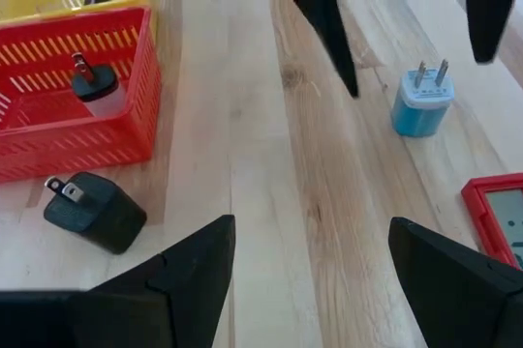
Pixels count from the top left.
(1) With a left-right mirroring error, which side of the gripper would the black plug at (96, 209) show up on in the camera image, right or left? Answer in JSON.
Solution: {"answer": "right"}
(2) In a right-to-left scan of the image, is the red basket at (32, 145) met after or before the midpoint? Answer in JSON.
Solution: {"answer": "after"}
